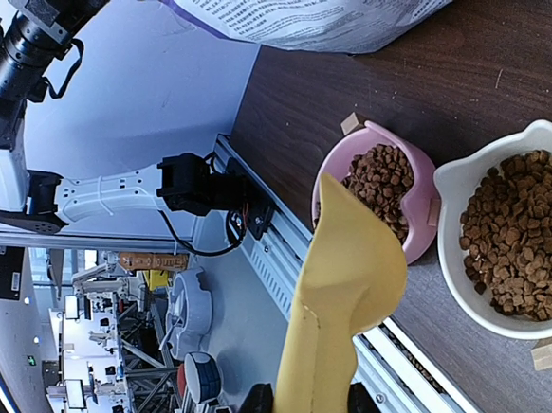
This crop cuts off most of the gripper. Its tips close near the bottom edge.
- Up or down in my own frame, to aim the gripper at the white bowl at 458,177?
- Up.
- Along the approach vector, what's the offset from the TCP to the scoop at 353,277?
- 3.7cm.
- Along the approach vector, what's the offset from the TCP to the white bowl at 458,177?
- 13.0cm.
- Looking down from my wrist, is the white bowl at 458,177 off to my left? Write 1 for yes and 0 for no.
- 0
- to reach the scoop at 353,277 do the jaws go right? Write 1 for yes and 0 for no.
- 1
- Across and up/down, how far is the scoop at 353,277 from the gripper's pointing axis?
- 1.6cm right / 2.2cm up.
